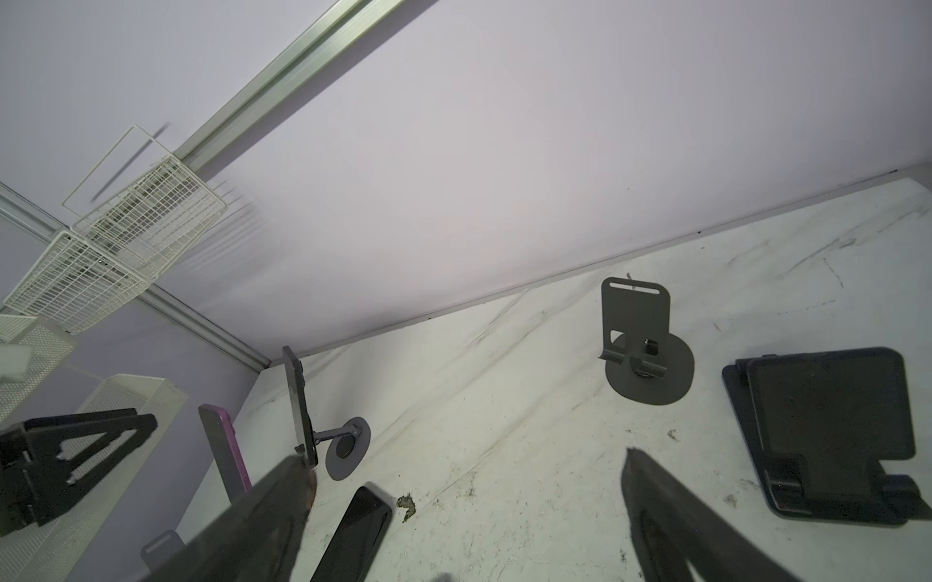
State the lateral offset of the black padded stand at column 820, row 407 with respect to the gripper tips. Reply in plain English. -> Measured left/right from the fingertips, the black padded stand at column 820, row 407 sits 0.225 m to the right.
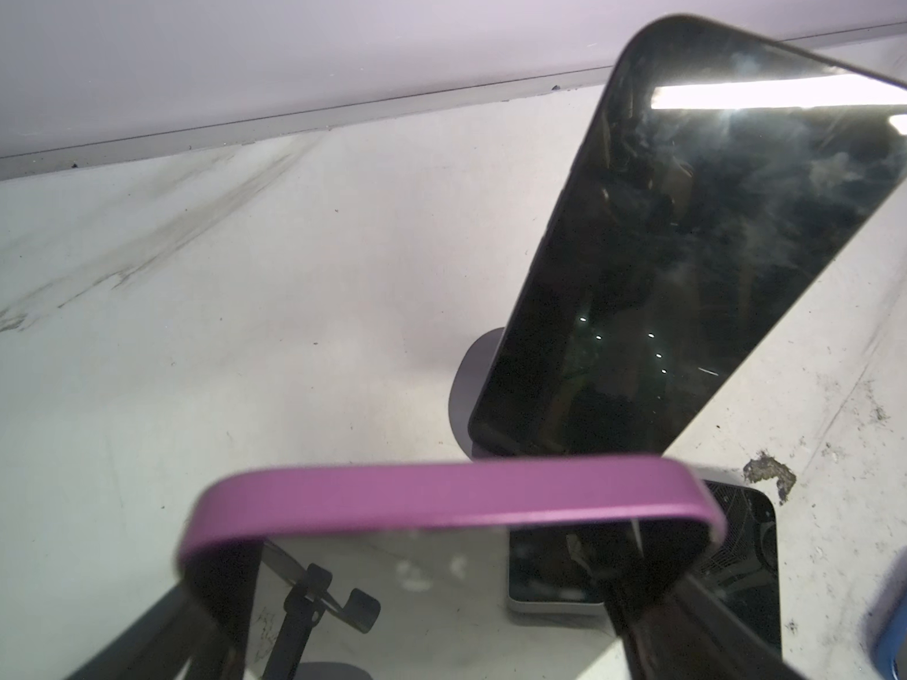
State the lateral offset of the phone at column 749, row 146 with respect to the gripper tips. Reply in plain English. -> Measured left/right from the fingertips, the phone at column 749, row 146 sits 0.076 m to the right.
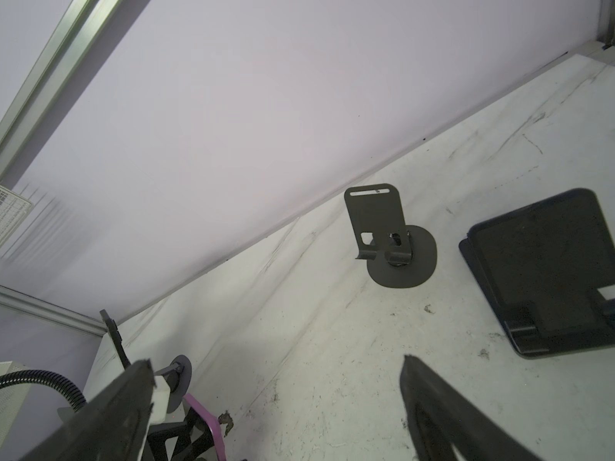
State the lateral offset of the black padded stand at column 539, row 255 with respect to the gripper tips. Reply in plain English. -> Measured left/right from the fingertips, the black padded stand at column 539, row 255 sits 0.186 m to the right.
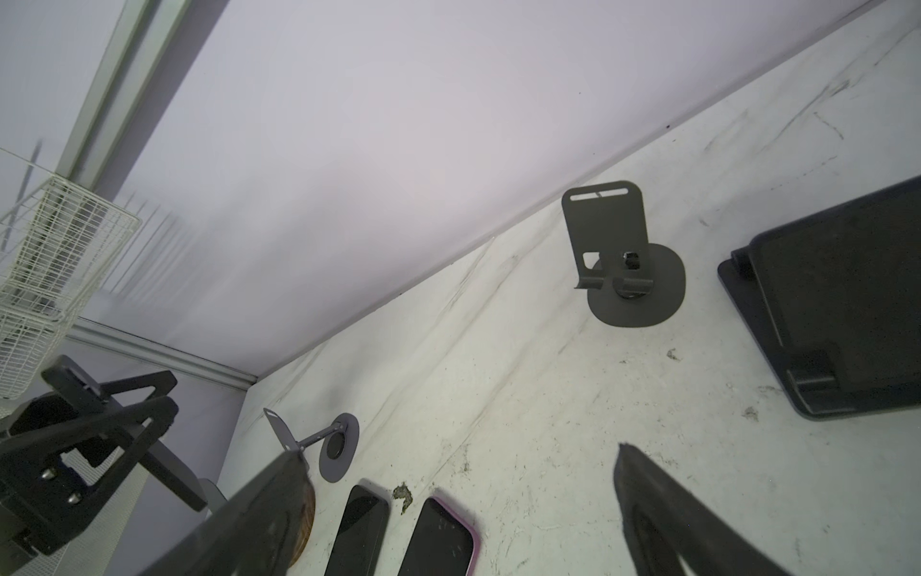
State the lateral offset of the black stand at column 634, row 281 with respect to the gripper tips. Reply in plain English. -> Measured left/right from the fingertips, the black stand at column 634, row 281 sits 0.145 m to the right.
